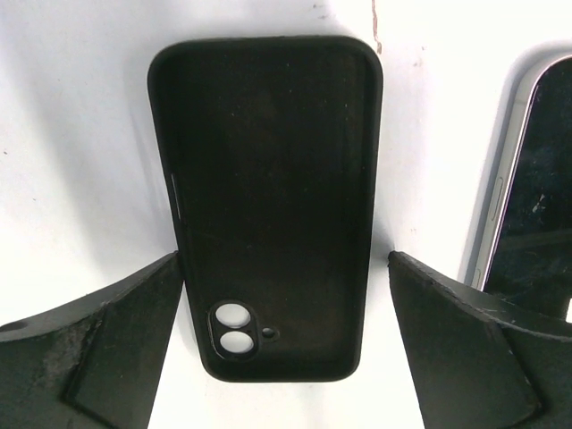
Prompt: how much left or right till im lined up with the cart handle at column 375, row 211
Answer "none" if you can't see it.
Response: none

